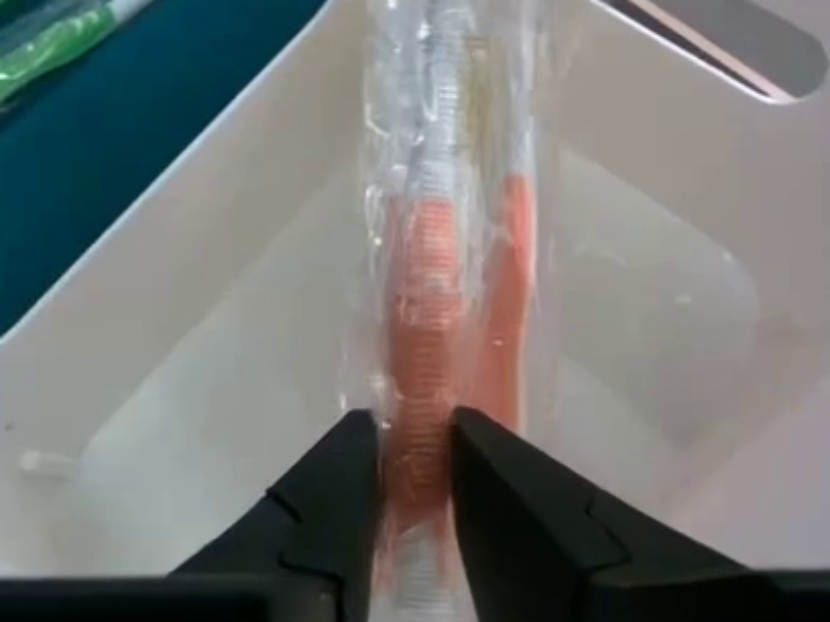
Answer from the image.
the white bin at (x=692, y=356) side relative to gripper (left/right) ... Right
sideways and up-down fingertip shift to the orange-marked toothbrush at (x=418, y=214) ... Left 1 mm, up 35 mm
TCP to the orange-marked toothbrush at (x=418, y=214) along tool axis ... 13 mm
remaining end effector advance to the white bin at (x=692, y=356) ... 66 mm
